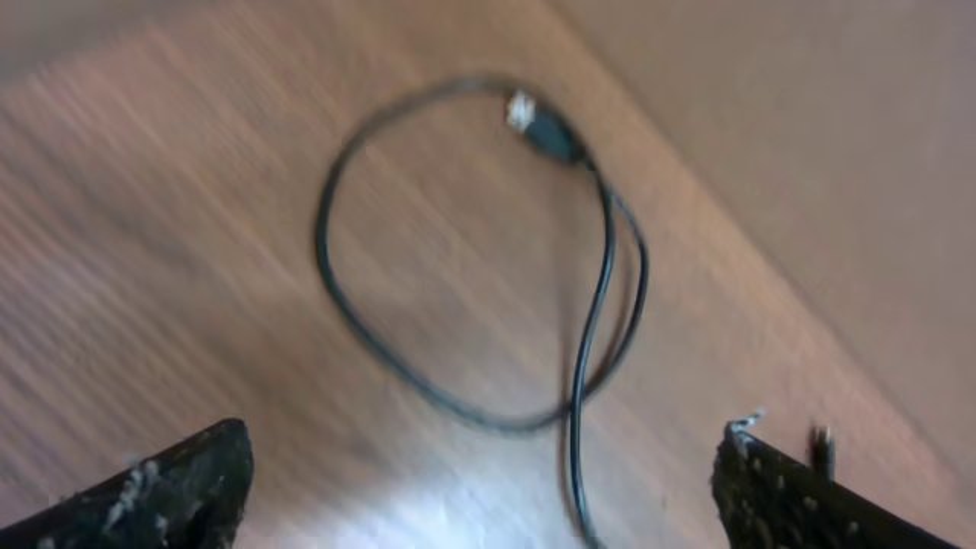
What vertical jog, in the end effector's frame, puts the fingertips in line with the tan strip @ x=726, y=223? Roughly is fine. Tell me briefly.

Move 4 centimetres down.

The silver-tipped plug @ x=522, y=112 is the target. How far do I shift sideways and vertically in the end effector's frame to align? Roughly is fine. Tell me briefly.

It's 2 centimetres to the right and 3 centimetres up.

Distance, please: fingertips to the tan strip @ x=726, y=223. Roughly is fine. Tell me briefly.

The tan strip @ x=726, y=223 is 29 centimetres away.

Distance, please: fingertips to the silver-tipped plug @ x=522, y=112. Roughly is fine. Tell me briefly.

The silver-tipped plug @ x=522, y=112 is 23 centimetres away.

